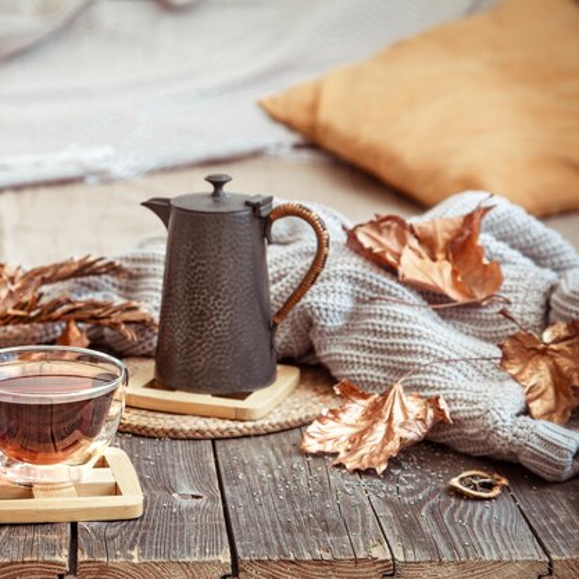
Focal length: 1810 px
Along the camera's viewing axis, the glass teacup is 4.3 feet out.
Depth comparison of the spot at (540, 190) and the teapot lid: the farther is the spot at (540, 190).
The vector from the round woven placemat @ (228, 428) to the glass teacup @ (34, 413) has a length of 0.7 feet.
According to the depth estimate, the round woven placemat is 4.8 feet from the camera.
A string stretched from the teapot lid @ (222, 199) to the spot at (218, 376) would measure 0.5 feet.
